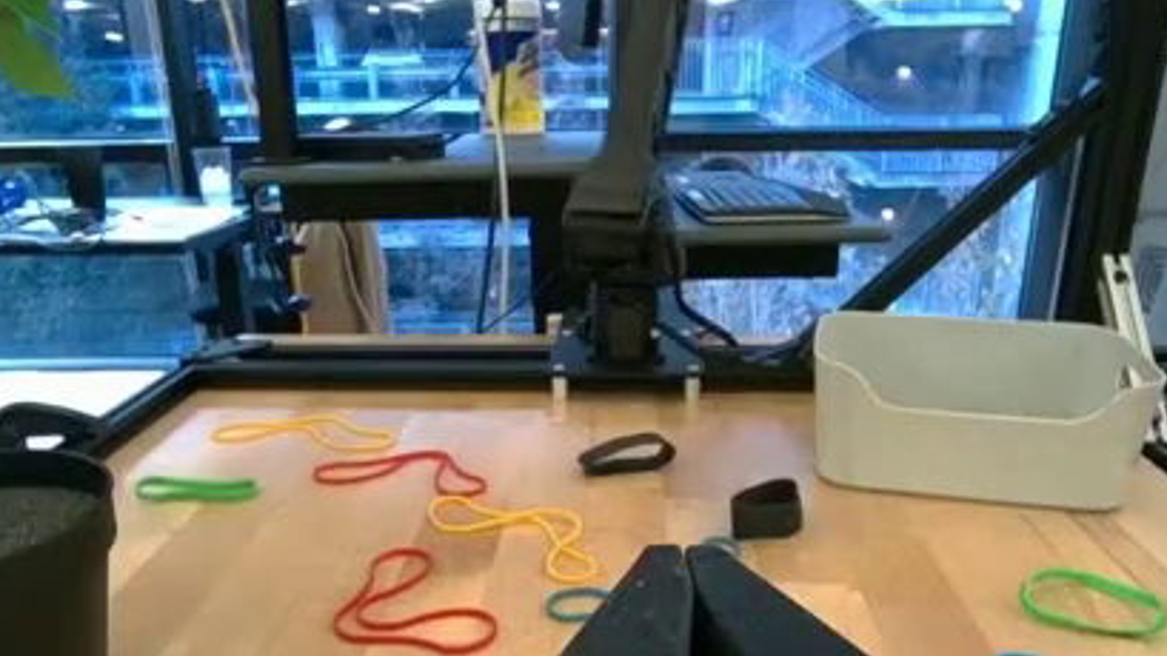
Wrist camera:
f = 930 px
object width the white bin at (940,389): 0.180 m
